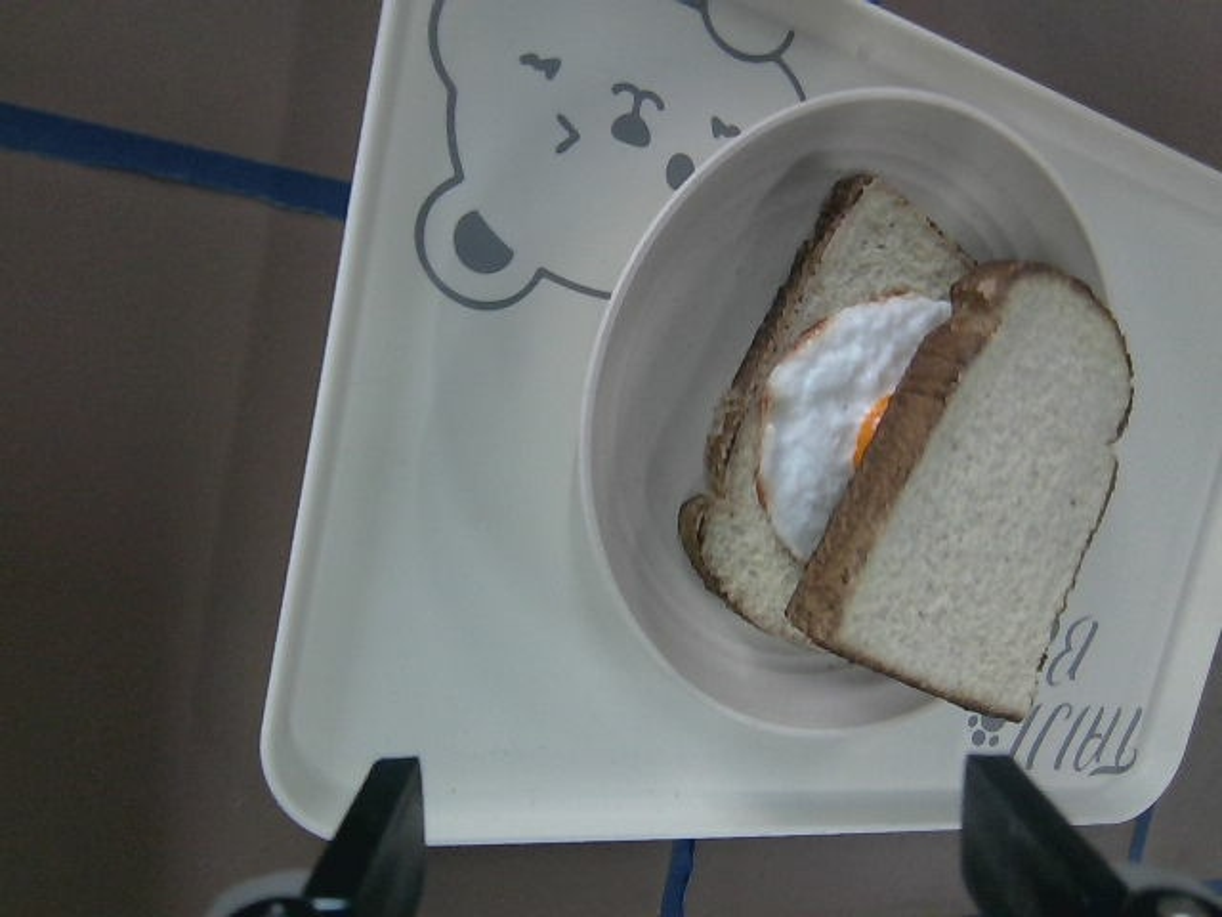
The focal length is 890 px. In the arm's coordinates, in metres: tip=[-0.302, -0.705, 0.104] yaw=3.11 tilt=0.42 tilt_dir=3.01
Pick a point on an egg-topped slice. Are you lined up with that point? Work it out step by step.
Egg-topped slice: at (841, 430)
Going straight down, the gripper lands at: (508, 607)
Error right in the image: about 0.087 m
Error up in the image: about 0.051 m
Image right, in the arm's axes = (cos(yaw), sin(yaw)) = (cos(3.11), sin(3.11)) = (-1.000, 0.032)
Image up, in the arm's axes = (-sin(yaw), cos(yaw)) = (-0.032, -1.000)
Move = error right * image right + error up * image up = 0.087 * (-1.000, 0.032) + 0.051 * (-0.032, -1.000) = (-0.089, -0.048) m
Goal = tip + move = (-0.302, -0.705) + (-0.089, -0.048) = (-0.391, -0.753) m
Distance to move = sqrt((-0.089)^2 + (-0.048)^2) = 0.101 m
Lined up (within 0.02 m)? 0.101 >= 0.02, so no
